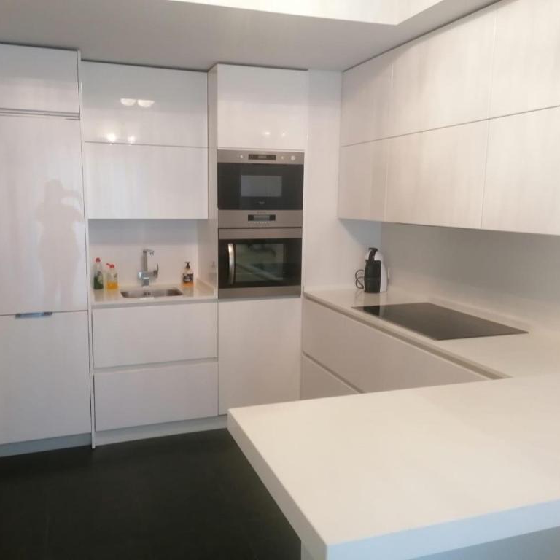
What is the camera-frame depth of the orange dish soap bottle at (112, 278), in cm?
353.1
